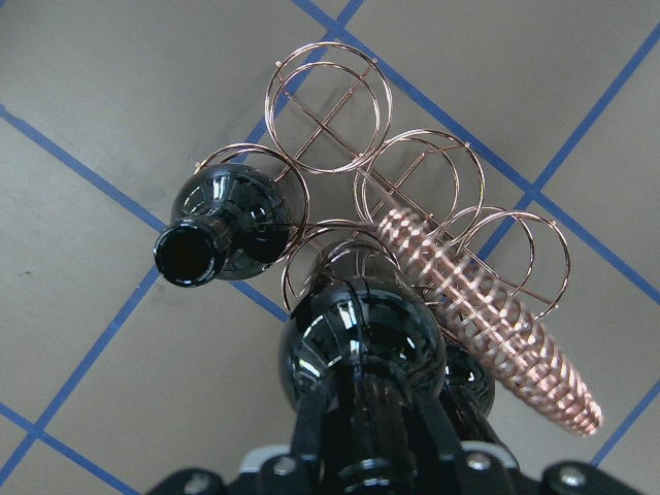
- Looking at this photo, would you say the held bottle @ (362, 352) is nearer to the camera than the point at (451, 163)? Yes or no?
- yes
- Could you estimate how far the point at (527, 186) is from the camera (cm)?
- The camera is 45.9 centimeters from the point at (527, 186).
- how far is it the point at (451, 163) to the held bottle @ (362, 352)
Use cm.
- Somewhere around 31.1 centimeters.
